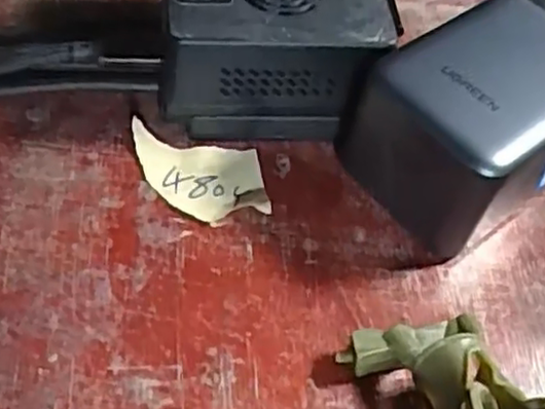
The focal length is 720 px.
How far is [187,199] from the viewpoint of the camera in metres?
0.244

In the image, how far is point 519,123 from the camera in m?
0.217

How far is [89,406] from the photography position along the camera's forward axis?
20.1cm

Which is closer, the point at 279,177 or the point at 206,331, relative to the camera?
the point at 206,331

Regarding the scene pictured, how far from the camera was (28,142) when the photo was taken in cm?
24.9

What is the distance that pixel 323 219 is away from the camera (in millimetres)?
246

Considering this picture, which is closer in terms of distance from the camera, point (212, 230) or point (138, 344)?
point (138, 344)

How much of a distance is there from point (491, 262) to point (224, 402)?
0.331ft

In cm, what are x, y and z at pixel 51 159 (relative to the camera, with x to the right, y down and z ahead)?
(-7.7, -1.6, 24.6)

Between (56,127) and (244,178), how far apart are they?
0.071 meters

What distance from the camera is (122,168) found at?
248 mm

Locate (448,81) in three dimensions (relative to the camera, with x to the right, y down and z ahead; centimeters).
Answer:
(5.4, -3.8, 22.0)

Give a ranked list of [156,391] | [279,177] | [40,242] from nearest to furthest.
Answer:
1. [156,391]
2. [40,242]
3. [279,177]

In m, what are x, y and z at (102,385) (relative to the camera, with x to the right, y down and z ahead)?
(-0.048, 0.050, 0.204)

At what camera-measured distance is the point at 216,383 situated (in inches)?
8.24

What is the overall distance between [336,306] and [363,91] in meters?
0.070

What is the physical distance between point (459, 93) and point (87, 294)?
12.8 cm

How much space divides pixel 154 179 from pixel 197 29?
56 mm

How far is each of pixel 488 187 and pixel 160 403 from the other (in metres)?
0.112

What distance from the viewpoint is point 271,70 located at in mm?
233

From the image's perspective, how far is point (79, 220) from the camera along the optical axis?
0.235m

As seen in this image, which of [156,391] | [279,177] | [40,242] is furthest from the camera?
[279,177]
